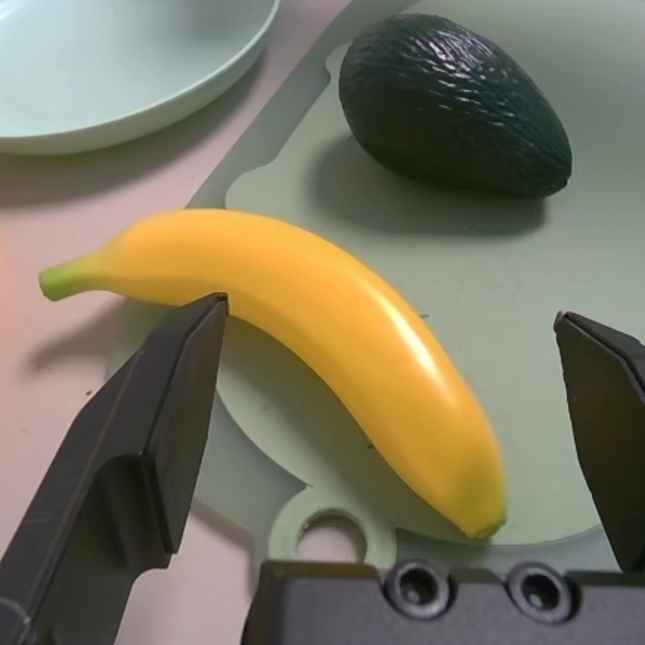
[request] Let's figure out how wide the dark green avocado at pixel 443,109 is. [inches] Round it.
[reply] 2 in
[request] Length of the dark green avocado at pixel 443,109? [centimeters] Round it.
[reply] 9 cm
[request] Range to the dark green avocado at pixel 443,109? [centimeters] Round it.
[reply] 21 cm
